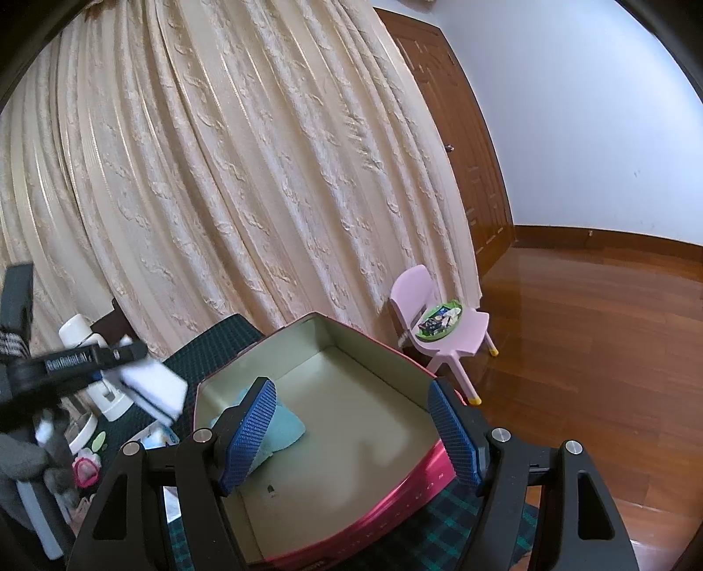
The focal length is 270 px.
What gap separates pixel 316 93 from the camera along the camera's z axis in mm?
760

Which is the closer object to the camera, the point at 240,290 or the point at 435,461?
the point at 435,461

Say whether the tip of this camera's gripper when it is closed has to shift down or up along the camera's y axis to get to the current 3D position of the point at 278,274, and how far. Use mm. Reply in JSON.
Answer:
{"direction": "up", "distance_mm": 142}

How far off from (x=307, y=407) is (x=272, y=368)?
85mm

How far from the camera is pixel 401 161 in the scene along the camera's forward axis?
3.352ft

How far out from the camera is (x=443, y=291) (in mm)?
1327

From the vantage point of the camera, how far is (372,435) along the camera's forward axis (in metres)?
0.209

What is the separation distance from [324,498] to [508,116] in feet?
7.919

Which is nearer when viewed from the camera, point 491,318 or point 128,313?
point 128,313

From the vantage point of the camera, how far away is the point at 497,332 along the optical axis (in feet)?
4.310

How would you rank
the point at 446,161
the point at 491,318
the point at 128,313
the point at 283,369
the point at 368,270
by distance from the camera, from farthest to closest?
1. the point at 491,318
2. the point at 446,161
3. the point at 368,270
4. the point at 128,313
5. the point at 283,369

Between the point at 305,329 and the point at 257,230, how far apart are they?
539 millimetres

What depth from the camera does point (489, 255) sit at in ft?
5.962

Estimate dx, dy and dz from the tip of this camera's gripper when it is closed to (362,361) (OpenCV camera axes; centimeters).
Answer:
(0.9, 2.0, 16.0)

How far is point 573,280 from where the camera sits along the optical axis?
136.1cm

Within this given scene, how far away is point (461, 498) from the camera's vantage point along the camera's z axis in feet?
0.440

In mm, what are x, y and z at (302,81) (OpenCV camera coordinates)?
(-183, -827, 716)

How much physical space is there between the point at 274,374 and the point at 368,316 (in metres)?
0.776

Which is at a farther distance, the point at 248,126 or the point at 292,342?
the point at 248,126

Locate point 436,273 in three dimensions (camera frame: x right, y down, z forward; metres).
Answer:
(0.401, -0.168, 1.254)

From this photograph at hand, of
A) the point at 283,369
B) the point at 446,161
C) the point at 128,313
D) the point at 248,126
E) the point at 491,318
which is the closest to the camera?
the point at 283,369

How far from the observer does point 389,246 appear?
1069 millimetres

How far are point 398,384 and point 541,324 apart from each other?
138.3 centimetres

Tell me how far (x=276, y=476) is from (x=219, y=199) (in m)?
0.725

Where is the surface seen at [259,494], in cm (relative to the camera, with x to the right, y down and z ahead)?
(-8.0, 15.9, 18.3)

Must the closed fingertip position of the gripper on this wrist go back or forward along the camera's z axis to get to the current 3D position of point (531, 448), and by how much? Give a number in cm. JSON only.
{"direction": "back", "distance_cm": 6.7}

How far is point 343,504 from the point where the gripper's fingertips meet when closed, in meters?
0.109
